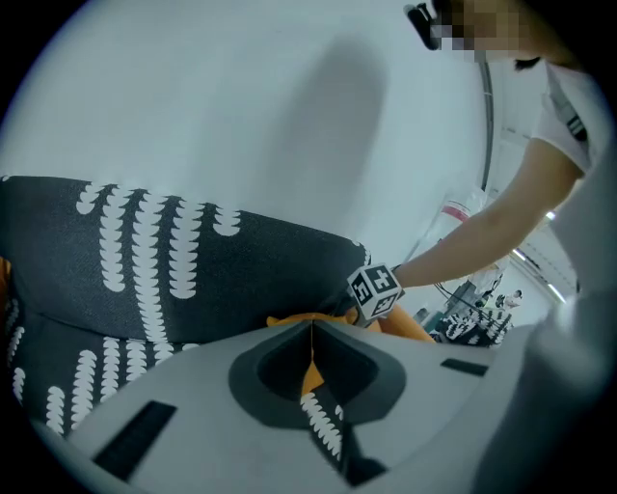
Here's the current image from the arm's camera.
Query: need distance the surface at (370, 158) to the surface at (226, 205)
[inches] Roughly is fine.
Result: It's about 15 in.
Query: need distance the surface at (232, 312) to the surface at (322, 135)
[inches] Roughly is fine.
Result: It's about 17 in.
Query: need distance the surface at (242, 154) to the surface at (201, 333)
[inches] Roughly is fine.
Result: It's about 15 in.
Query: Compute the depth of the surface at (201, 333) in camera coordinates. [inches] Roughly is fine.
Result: Somewhere near 10 in.
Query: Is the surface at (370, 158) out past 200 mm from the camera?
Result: yes
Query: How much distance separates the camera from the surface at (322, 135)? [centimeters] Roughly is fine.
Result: 27 cm or so.
